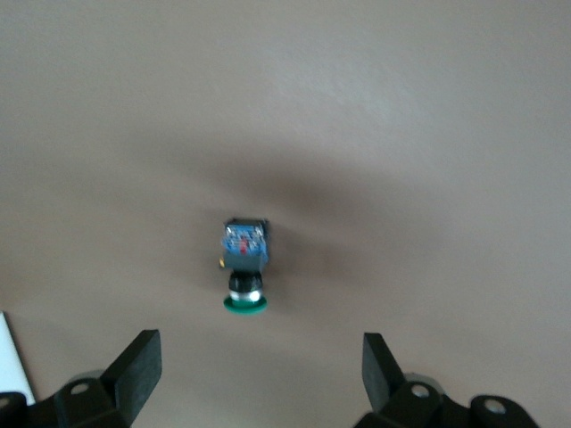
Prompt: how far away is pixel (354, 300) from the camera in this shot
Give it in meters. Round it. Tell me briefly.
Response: Looking through the camera, pixel (354, 300) is about 0.31 m away.

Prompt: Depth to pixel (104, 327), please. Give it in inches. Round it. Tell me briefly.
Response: Pixel (104, 327) appears at a camera distance of 14 in.

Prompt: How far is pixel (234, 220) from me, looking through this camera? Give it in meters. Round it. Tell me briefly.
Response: Measured from the camera, pixel (234, 220) is 0.29 m away.

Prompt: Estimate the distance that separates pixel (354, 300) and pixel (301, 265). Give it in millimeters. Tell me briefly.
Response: Between pixel (354, 300) and pixel (301, 265), the distance is 58 mm.

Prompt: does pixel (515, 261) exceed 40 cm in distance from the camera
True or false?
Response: False

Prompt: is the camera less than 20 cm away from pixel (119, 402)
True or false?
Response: True

